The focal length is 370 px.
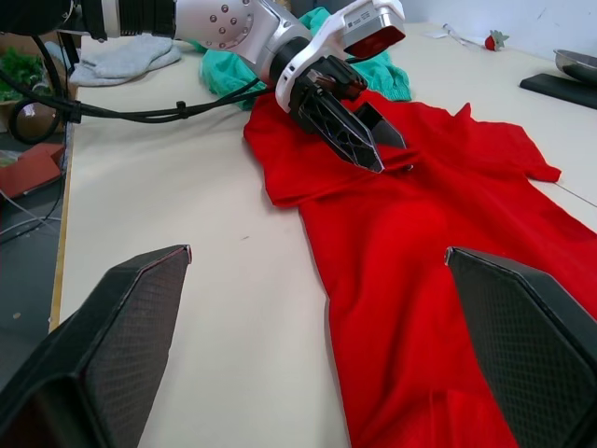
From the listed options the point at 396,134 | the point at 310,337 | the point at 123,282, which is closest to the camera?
the point at 123,282

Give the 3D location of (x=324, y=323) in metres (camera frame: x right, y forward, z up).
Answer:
(0.013, 0.195, -0.054)

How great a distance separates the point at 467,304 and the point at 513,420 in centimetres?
2.7

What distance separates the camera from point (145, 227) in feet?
0.82

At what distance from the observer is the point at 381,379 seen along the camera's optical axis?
0.17 metres

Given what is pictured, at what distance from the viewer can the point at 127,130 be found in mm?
362

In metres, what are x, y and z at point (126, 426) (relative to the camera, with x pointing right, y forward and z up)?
(-0.031, 0.064, -0.036)

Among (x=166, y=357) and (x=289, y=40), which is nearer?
(x=166, y=357)

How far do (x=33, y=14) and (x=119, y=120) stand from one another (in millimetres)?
139

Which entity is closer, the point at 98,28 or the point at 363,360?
the point at 363,360

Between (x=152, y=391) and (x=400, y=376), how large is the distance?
117 millimetres

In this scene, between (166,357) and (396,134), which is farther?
(396,134)

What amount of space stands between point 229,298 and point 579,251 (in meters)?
0.23

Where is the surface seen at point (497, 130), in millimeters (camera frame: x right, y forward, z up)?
(213, 395, 99)

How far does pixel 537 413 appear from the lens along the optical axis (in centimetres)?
6.5

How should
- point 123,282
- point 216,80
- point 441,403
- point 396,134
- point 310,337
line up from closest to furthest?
point 123,282 < point 441,403 < point 310,337 < point 396,134 < point 216,80

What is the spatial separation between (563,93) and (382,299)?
0.49m

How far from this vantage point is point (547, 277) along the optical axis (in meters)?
0.07

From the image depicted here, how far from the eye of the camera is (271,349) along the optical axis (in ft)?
0.59

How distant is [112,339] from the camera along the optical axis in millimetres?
61

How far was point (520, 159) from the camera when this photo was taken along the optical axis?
0.34m

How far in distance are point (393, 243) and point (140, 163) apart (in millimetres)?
222

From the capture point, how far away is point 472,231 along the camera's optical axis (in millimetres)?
254
